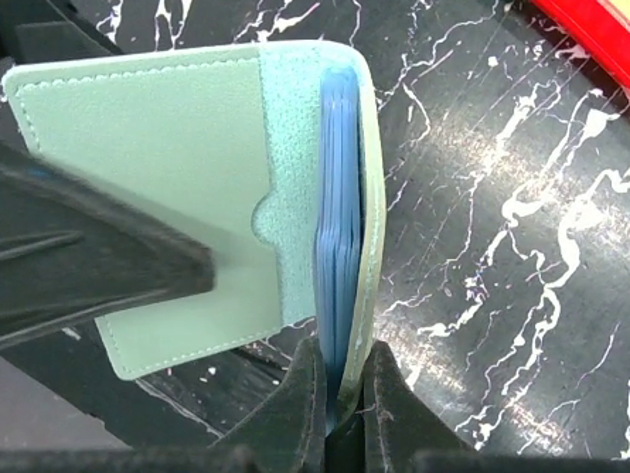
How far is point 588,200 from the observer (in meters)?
0.366

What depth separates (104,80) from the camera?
0.444 ft

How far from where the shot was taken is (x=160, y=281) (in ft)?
0.497

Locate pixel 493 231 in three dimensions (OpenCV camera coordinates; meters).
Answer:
(0.125, -0.003, 0.381)

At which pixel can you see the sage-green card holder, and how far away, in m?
(186,193), 0.154 m

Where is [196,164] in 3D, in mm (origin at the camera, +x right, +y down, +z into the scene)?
(-31, -19, 151)

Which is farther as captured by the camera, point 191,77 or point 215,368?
point 215,368

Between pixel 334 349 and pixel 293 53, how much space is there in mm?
74

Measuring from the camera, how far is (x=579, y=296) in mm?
368

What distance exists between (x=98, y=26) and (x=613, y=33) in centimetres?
36.7

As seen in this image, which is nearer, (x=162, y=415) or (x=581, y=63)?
(x=581, y=63)

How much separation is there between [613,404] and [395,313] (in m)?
0.165

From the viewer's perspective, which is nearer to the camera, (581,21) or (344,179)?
(344,179)

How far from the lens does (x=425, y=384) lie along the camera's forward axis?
39.4 centimetres

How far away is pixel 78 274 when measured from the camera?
0.148 m

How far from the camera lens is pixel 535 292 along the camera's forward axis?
1.229 ft

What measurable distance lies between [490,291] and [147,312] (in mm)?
276

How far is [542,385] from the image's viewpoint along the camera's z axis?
37.4cm
